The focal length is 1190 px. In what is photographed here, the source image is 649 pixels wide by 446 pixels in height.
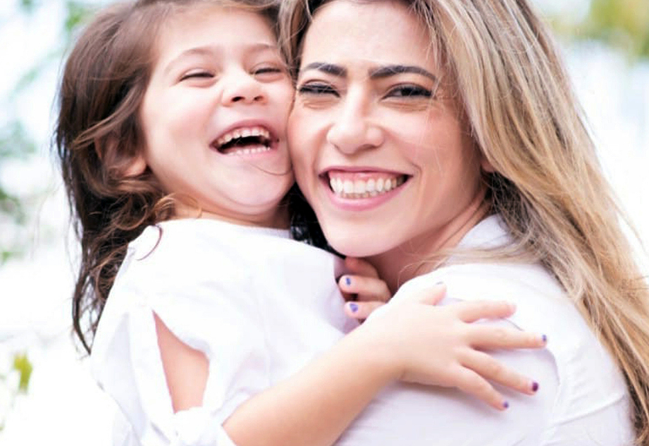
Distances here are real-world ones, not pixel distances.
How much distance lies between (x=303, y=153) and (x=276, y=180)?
4.3 inches

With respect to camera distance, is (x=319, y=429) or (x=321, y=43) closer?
(x=319, y=429)

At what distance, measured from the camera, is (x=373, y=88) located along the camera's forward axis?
2.07 meters

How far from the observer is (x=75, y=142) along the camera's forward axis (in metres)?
2.46

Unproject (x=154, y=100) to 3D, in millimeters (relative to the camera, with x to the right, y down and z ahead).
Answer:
(-332, -240, 2328)

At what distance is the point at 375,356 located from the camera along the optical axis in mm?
1762

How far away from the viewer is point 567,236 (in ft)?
6.73

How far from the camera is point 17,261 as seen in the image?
3766mm

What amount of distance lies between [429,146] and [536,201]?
209 mm

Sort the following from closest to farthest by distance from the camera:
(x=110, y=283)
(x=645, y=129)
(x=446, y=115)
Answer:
(x=446, y=115), (x=110, y=283), (x=645, y=129)

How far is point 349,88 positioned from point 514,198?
367 millimetres

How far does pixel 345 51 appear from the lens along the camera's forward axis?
6.88ft

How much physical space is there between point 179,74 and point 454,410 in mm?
923

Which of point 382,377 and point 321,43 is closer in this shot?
point 382,377

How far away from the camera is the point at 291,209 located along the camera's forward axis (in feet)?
8.14

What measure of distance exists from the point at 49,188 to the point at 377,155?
1159 mm

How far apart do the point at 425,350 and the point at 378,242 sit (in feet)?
1.33

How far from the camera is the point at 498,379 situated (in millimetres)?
1735

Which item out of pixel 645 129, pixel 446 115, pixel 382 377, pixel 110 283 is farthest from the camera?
pixel 645 129

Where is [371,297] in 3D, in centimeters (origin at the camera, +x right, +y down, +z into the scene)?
(9, 14, 227)

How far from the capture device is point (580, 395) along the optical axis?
6.01 ft

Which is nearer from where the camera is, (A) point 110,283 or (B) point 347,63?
(B) point 347,63

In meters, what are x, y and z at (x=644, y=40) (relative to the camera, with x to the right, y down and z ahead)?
(1.19, -0.68, 4.40)
